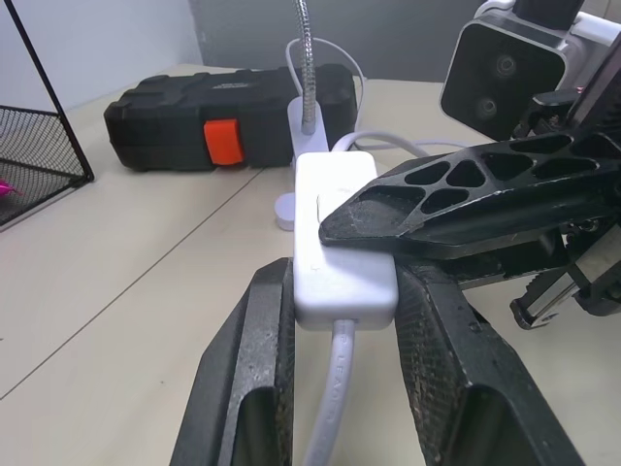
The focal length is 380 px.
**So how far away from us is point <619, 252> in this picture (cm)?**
9.4 centimeters

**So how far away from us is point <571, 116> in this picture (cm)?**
10.9 centimeters

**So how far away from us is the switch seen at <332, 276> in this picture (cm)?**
8.7 centimeters

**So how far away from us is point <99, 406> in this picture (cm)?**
18.8 centimeters

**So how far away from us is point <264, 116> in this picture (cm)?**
33.5 centimeters

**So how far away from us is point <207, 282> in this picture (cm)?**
25.1 centimeters

